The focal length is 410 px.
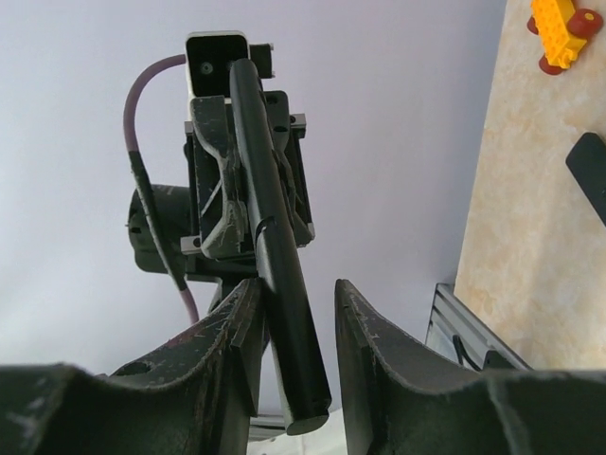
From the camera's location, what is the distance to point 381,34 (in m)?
0.628

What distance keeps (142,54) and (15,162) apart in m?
0.268

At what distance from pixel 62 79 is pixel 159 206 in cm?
45.7

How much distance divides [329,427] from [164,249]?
0.265 metres

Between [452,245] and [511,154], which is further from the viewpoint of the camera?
[452,245]

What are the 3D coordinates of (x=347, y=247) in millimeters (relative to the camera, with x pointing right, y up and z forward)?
(76, -35, 703)

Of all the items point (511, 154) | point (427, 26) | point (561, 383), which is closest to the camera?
point (561, 383)

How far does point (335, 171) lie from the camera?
673 mm

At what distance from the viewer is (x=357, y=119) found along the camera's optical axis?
65.6 cm

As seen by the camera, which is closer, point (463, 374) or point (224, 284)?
point (463, 374)

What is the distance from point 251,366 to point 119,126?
2.079 feet

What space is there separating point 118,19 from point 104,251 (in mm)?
364

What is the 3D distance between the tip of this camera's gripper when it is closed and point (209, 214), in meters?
0.099

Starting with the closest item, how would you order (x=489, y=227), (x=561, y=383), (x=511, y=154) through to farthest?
(x=561, y=383)
(x=511, y=154)
(x=489, y=227)

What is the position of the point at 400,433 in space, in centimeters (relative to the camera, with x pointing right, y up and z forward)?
(1.3, -2.7, 5.3)

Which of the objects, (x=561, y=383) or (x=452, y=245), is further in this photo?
(x=452, y=245)

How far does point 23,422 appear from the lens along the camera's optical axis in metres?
0.031

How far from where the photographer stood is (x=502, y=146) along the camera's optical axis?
549mm

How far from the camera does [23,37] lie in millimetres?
611

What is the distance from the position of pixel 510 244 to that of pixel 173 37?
1.840 ft

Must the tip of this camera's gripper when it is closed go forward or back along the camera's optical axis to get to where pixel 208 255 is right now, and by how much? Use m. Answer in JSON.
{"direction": "forward", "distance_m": 0.075}

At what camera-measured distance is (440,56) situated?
63.7 cm

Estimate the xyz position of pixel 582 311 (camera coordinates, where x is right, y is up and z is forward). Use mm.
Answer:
(264, -79, 378)

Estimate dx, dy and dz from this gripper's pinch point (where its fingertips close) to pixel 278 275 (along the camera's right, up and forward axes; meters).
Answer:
(-0.006, 0.006, -0.017)

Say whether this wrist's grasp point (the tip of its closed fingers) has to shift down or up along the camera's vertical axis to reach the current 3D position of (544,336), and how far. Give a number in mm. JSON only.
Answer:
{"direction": "down", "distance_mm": 94}

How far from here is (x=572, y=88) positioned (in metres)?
0.421

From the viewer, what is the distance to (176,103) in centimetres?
63.9
